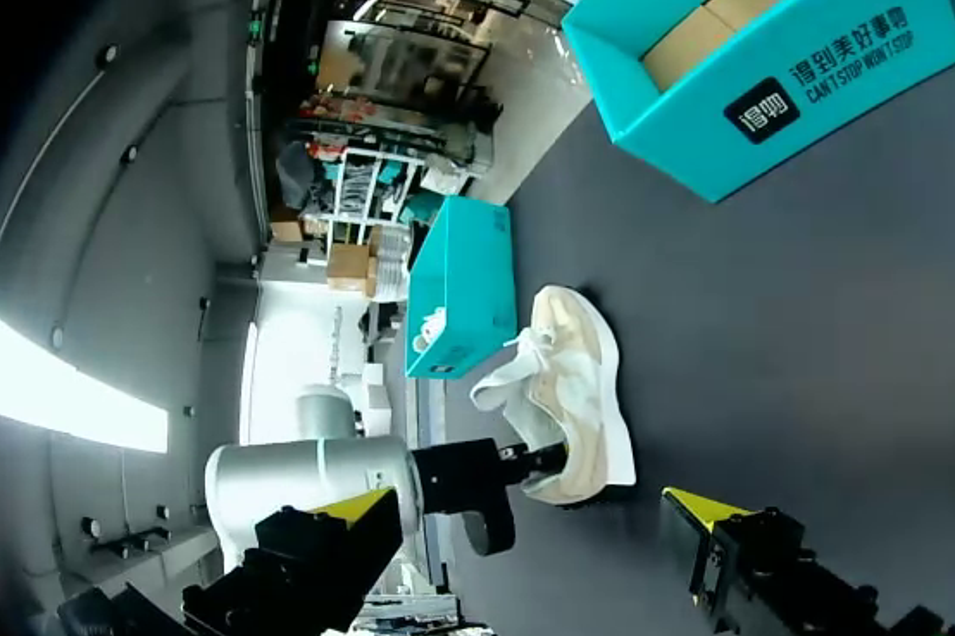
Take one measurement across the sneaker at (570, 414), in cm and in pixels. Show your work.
True size ≈ 20.3 cm
Edge pixels: (522, 333), (610, 483)
Size in the image = √((610 − 522)² + (483 − 333)²) = 174 px
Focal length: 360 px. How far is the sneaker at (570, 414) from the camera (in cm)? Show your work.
Depth = focal length × true size ÷ size in the image = 360 × 20.3 ÷ 174 = 42.0 cm
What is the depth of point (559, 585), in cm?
49.6
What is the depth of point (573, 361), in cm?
41.4
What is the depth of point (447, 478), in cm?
30.2
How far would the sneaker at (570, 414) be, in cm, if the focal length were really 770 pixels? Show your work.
Depth = focal length × true size ÷ size in the image = 770 × 20.3 ÷ 174 = 89.8 cm
